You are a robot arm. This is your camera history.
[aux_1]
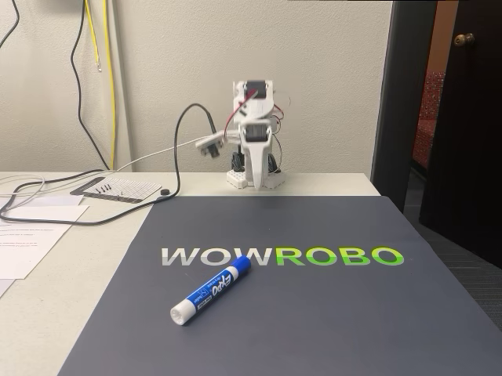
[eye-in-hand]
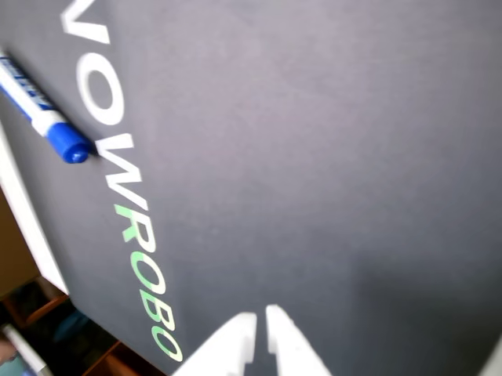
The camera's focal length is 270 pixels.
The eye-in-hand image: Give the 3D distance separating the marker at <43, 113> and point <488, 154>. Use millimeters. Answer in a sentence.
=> The marker at <43, 113> and point <488, 154> are 224 millimetres apart.
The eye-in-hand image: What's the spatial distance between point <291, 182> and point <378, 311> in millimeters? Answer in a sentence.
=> The 3D distance between point <291, 182> and point <378, 311> comes to 64 millimetres.
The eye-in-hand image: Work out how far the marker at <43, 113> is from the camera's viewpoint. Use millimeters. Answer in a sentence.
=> The marker at <43, 113> appears at a camera distance of 174 millimetres.
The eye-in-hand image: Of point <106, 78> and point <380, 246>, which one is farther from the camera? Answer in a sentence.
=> Looking at point <380, 246> and point <106, 78>, the one further back is point <106, 78>.
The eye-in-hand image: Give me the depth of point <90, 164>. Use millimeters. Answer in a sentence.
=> The estimated depth of point <90, 164> from the camera is 191 millimetres.
